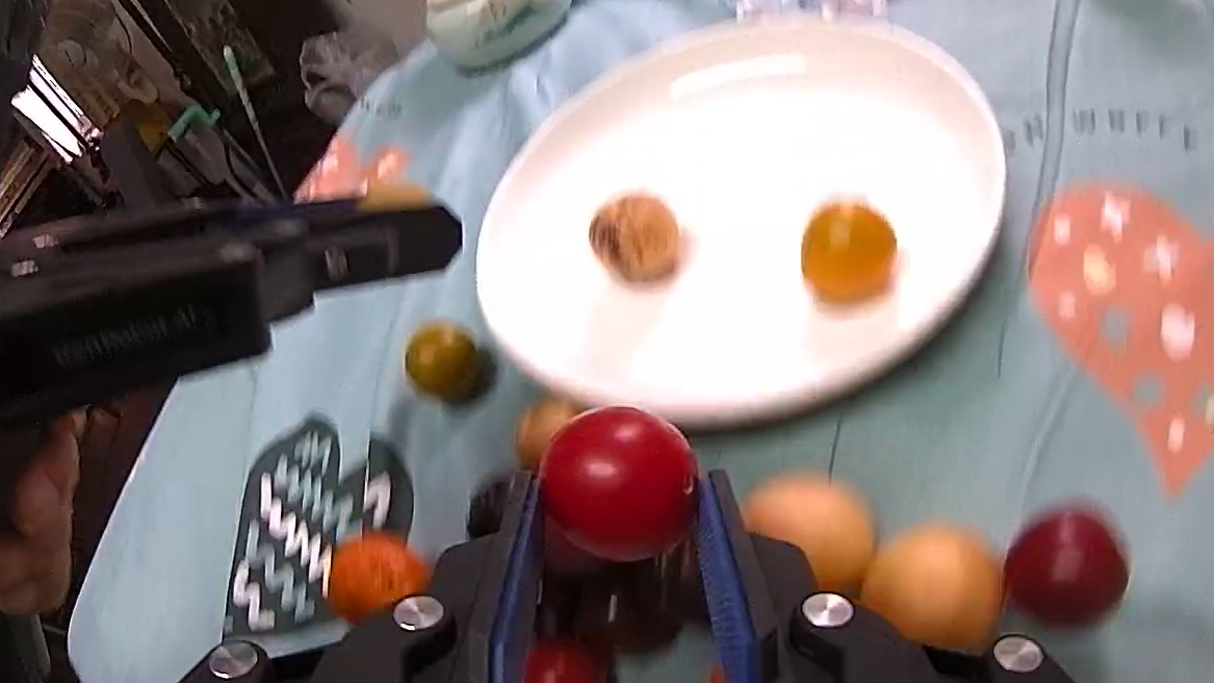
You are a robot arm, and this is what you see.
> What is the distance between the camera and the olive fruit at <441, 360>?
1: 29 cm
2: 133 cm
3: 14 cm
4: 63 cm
1
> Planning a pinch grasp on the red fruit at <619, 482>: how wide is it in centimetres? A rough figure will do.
3 cm.
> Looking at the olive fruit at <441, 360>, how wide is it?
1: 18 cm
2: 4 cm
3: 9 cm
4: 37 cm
2
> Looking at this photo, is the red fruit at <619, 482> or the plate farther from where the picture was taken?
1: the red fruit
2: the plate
2
